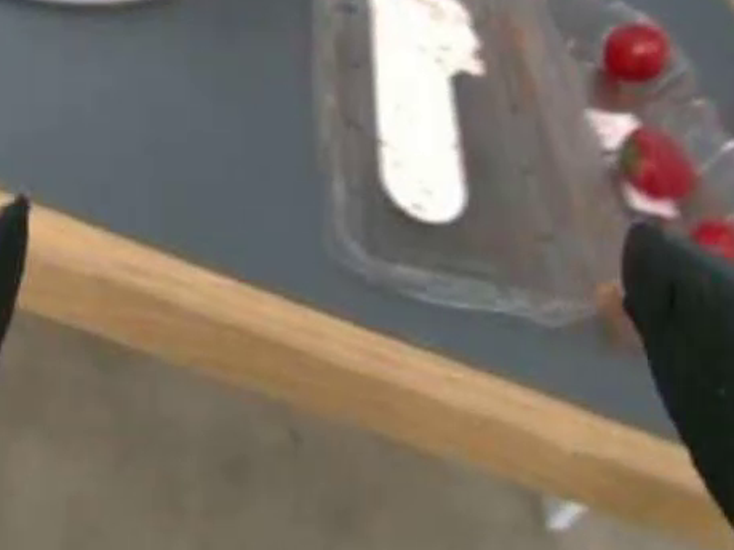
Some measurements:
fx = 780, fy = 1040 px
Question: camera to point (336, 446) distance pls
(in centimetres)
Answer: approx. 122.2 centimetres

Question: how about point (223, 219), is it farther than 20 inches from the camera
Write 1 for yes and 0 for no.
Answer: 0

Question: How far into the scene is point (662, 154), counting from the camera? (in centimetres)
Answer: approx. 37.7 centimetres

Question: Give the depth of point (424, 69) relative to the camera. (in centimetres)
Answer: approx. 35.2 centimetres

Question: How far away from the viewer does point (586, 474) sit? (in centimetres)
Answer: approx. 28.2 centimetres

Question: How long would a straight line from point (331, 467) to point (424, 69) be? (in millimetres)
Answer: approx. 892 millimetres

